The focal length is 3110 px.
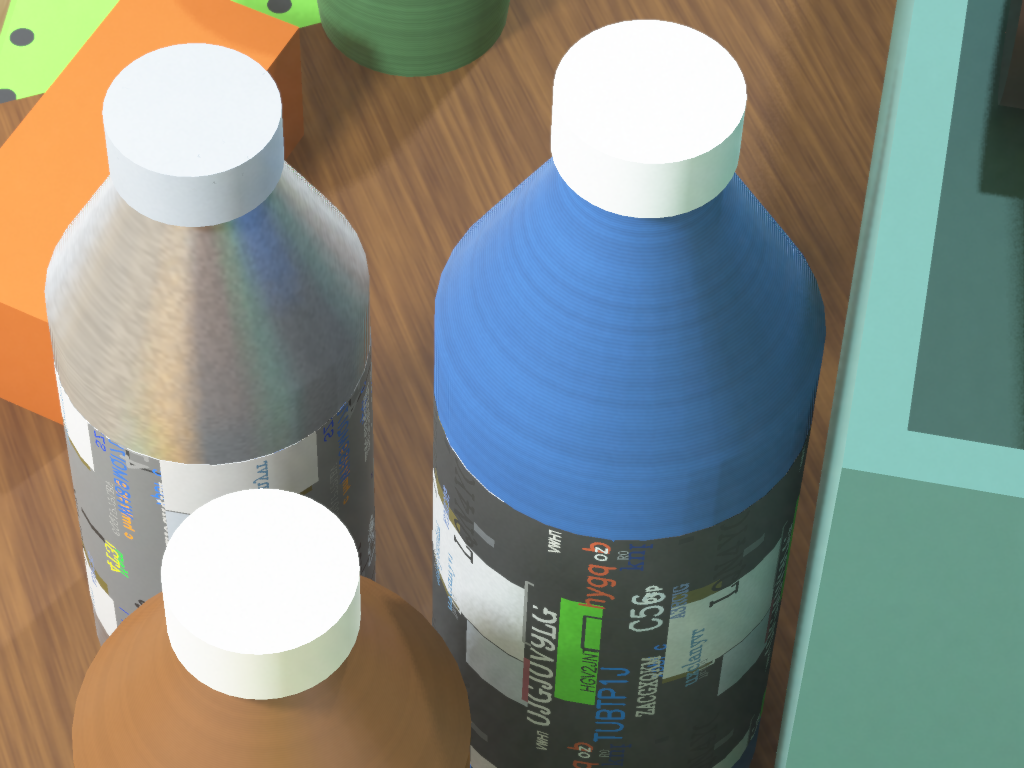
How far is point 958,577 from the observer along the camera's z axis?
41.6 cm

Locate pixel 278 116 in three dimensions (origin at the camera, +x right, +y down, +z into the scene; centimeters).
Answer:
(-3.9, -4.5, 52.2)

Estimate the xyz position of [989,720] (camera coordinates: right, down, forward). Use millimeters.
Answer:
(68, 48, 442)

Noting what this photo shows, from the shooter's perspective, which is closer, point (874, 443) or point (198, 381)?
point (874, 443)

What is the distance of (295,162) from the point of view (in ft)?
2.359

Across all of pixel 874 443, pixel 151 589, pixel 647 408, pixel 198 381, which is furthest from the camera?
pixel 151 589

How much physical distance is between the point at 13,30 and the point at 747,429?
0.295 metres

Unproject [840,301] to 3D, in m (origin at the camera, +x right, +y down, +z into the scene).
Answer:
(0.074, -0.019, 0.698)

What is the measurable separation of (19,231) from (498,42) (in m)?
0.141

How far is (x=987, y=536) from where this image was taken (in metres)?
0.407

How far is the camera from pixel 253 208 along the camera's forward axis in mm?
526

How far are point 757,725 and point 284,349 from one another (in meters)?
0.137

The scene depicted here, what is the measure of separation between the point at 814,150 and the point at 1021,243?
2.13 inches

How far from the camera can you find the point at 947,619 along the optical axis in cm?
42.4

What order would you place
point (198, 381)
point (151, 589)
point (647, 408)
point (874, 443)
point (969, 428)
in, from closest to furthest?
1. point (874, 443)
2. point (647, 408)
3. point (198, 381)
4. point (151, 589)
5. point (969, 428)

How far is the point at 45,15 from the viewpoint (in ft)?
2.447

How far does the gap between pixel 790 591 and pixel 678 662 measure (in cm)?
9.8

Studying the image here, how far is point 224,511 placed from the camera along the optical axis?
0.477 metres

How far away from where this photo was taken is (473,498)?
0.535 m

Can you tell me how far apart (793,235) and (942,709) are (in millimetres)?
279

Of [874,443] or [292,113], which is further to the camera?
[292,113]

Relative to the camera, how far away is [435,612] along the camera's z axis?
591mm
